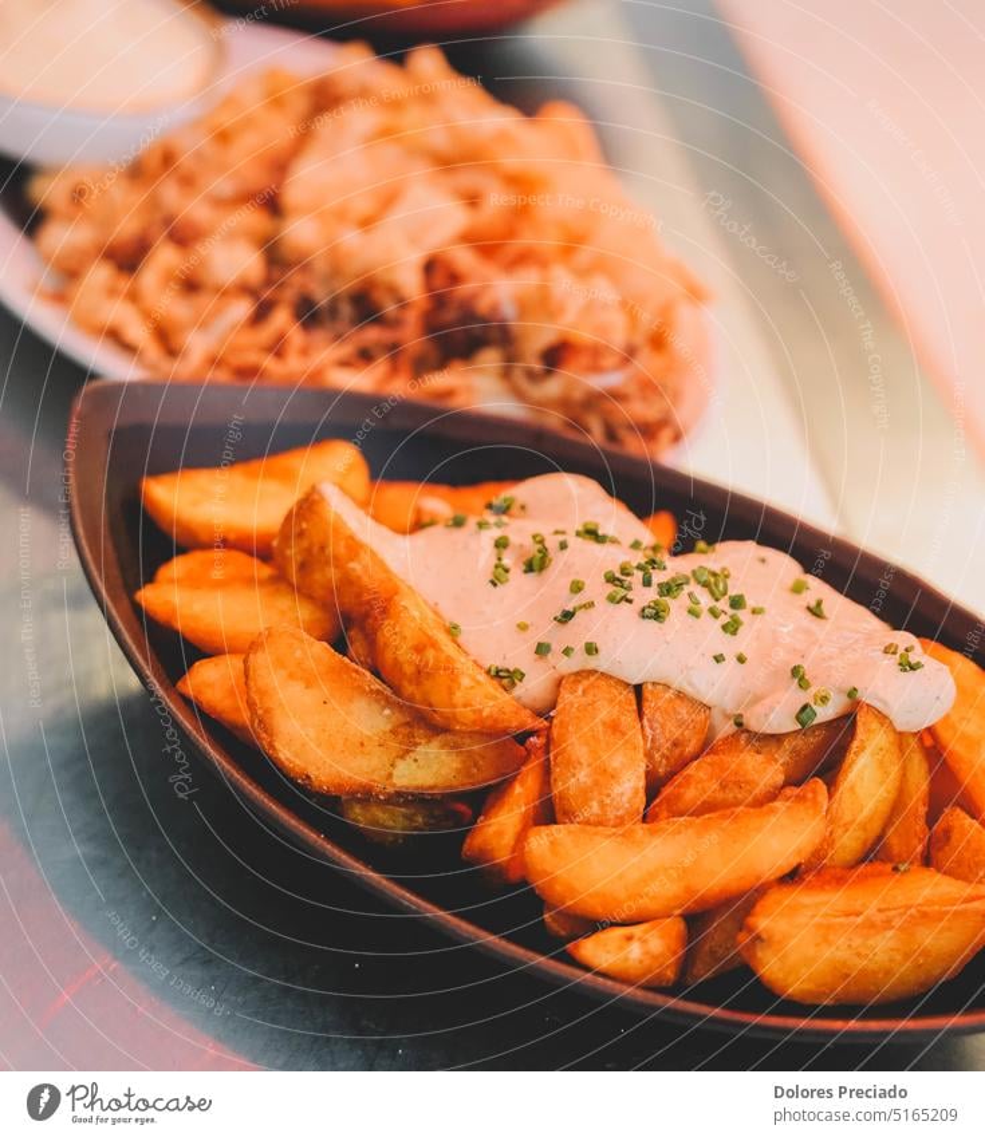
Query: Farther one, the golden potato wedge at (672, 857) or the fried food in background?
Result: fried food in background
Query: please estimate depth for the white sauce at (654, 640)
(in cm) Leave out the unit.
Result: 41.6
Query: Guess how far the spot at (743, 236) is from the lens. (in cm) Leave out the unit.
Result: 66.4
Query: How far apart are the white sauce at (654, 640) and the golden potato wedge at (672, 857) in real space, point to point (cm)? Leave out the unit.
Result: 5.7
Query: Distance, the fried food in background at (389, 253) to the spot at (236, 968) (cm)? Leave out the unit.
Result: 24.5
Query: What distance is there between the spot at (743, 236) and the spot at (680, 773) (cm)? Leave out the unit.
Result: 31.5
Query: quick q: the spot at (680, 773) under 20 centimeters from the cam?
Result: no
